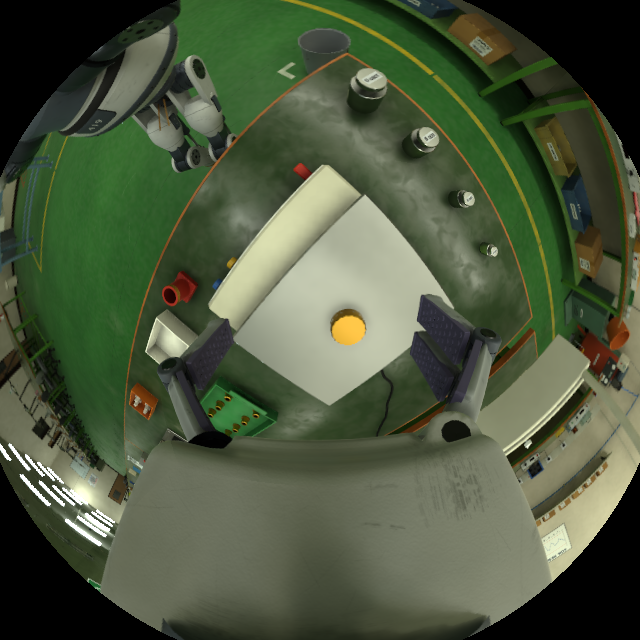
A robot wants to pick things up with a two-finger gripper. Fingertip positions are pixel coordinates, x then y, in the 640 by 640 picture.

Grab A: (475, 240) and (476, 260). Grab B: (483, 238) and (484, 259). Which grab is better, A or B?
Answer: B

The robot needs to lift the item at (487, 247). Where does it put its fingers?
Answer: [[483, 237], [485, 260]]

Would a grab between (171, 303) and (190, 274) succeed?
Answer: Yes

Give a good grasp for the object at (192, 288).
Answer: [[165, 280], [193, 303]]

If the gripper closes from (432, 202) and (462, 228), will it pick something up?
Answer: No

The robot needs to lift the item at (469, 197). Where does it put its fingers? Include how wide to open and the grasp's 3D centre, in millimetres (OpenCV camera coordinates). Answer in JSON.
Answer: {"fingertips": [[454, 184], [459, 214]], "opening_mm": 51, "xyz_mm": [222, -195, 252]}

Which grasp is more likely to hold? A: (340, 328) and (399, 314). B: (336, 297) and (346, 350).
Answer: B

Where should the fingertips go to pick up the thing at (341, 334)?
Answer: [[322, 330], [372, 319]]

